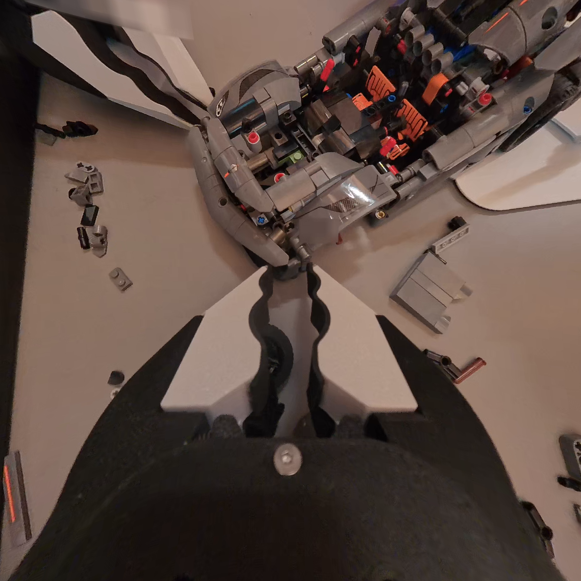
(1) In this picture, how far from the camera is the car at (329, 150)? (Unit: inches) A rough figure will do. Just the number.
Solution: 6
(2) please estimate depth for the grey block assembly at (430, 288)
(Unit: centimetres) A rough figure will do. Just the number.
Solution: 16
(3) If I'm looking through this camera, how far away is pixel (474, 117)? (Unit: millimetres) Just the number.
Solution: 142
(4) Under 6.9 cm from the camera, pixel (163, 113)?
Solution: no
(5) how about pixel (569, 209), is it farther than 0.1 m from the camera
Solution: yes
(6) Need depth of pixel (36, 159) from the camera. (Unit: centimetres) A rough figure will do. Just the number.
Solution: 19
